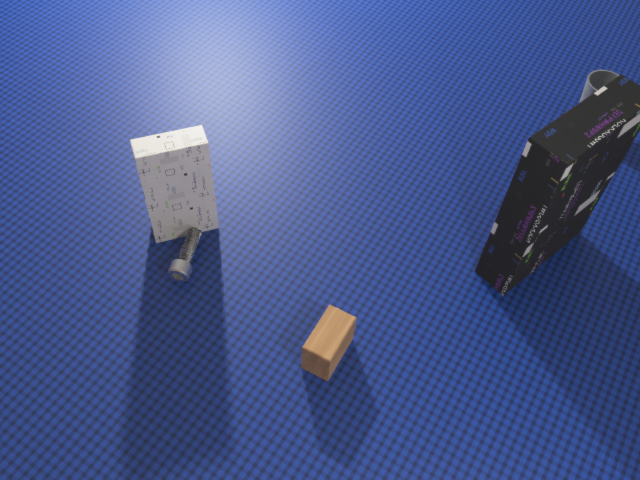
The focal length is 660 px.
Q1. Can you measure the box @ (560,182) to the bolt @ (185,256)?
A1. 51.1 cm

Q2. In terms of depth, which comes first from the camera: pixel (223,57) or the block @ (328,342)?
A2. the block @ (328,342)

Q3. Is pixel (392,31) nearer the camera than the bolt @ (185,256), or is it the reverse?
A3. the bolt @ (185,256)

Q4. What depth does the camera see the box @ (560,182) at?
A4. 76.8 cm

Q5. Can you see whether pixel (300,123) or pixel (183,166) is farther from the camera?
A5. pixel (300,123)

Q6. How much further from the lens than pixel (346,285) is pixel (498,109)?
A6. 24.4 cm

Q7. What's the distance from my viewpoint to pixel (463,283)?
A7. 97.0 cm

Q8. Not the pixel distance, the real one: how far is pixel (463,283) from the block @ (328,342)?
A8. 24.8 cm

